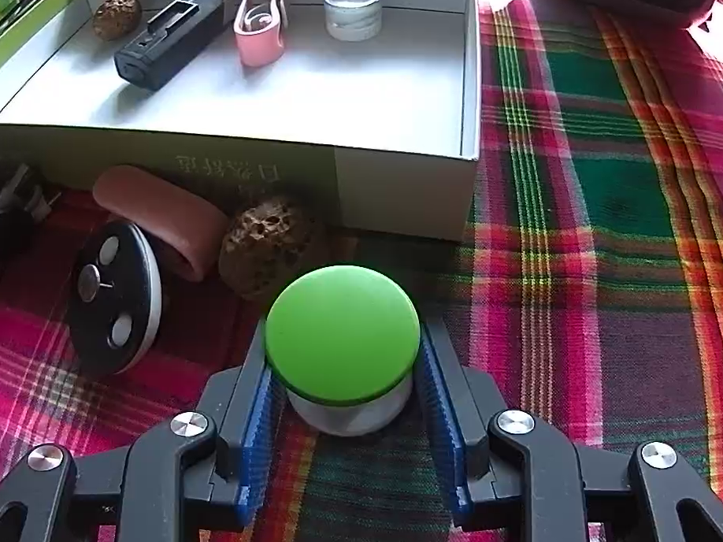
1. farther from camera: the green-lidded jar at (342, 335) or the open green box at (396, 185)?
The open green box, I'd say.
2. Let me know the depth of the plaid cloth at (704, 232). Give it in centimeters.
Around 14.3 centimeters.
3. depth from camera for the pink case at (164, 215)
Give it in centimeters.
Somewhere near 13.5 centimeters.
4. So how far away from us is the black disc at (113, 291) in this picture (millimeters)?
Around 123 millimeters.
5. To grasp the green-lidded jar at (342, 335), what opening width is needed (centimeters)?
Somewhere near 3.3 centimeters.
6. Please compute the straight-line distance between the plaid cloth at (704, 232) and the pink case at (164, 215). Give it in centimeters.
18.5 centimeters or so.
